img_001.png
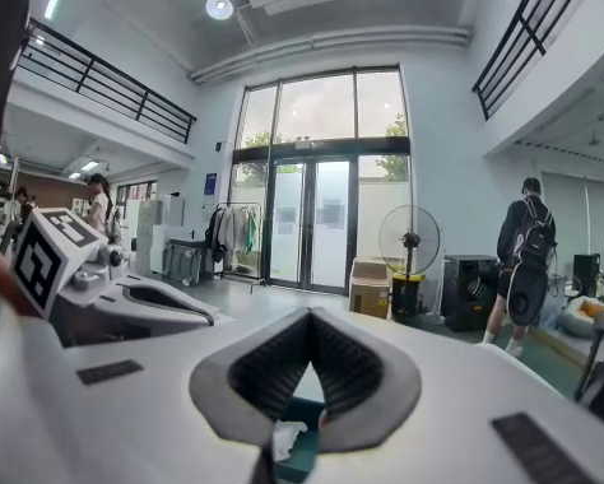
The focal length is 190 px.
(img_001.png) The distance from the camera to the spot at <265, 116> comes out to 3.72m.
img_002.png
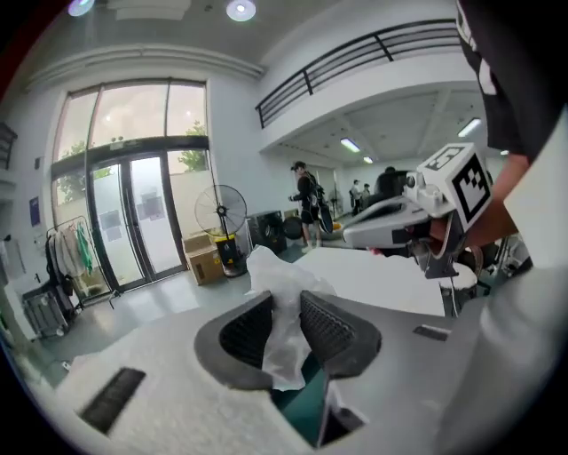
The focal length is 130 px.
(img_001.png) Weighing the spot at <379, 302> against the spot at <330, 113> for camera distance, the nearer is the spot at <379, 302>.
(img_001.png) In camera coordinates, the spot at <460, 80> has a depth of 2.13m.
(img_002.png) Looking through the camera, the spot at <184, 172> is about 2.30m away.
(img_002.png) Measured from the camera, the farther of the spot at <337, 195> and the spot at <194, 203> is the spot at <337, 195>.
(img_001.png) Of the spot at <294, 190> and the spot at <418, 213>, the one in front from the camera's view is the spot at <418, 213>.
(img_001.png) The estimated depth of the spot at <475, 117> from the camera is 2.14m.
